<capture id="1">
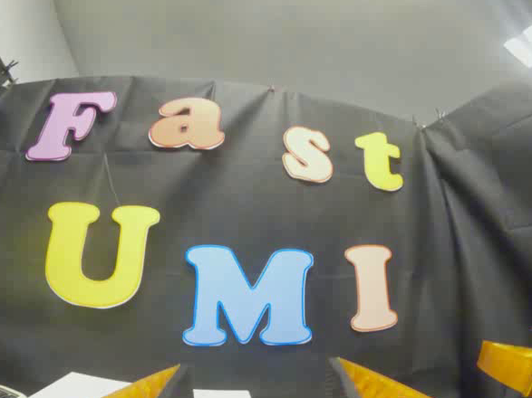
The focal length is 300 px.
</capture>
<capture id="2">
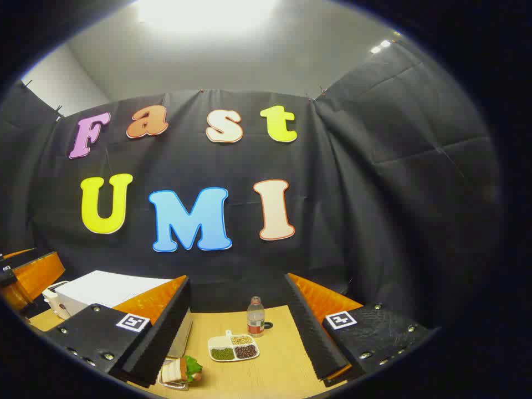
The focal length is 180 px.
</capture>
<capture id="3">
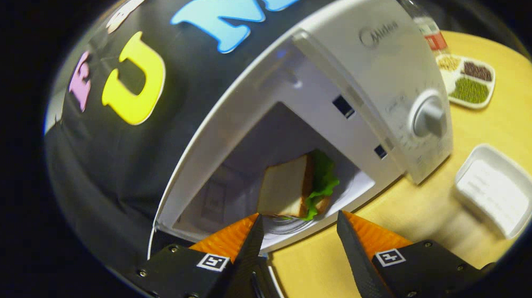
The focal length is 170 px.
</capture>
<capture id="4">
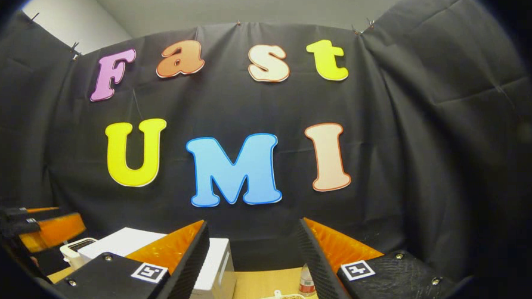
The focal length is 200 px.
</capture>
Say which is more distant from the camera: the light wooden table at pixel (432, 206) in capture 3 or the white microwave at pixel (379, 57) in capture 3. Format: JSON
{"result": "light wooden table"}
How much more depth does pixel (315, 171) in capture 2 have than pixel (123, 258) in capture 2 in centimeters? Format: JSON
{"result_cm": 32.7}
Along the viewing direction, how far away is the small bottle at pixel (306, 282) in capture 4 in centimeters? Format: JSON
{"result_cm": 41.7}
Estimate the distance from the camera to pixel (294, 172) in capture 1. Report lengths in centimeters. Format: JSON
{"result_cm": 93.8}
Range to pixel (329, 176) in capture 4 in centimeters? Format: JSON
{"result_cm": 70.6}
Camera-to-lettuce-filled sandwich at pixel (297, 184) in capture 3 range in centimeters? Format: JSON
{"result_cm": 23.5}
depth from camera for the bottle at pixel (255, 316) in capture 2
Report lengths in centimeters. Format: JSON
{"result_cm": 45.2}
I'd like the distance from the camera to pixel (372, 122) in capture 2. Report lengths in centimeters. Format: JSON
{"result_cm": 64.0}
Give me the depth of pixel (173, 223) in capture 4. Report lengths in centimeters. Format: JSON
{"result_cm": 62.3}
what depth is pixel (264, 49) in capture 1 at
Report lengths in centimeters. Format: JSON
{"result_cm": 200.0}
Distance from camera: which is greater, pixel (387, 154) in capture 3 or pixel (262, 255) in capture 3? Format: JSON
{"result": "pixel (262, 255) in capture 3"}
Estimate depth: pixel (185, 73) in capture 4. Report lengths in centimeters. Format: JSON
{"result_cm": 70.3}
